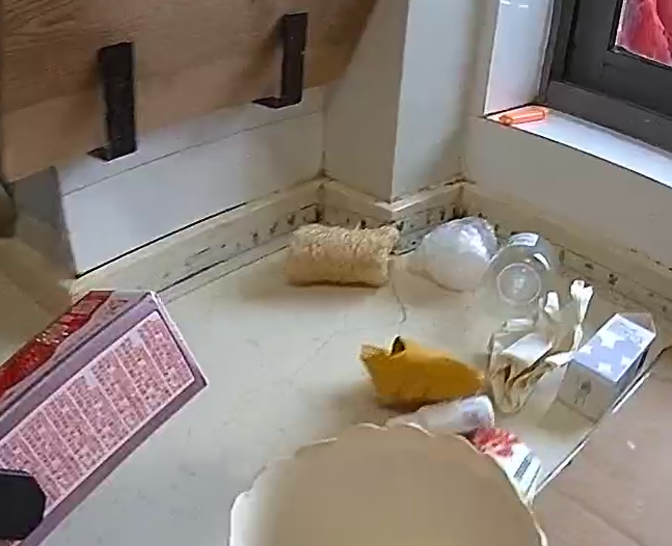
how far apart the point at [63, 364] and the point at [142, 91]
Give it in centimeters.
Approximately 26.8 cm
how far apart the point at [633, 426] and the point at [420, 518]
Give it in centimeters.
Approximately 30.7 cm
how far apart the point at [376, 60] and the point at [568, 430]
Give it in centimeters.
Approximately 33.7 cm
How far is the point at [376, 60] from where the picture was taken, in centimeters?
Approximately 52.3 cm
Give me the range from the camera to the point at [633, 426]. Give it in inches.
Approximately 14.6 in
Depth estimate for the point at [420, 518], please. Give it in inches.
Approximately 4.8 in
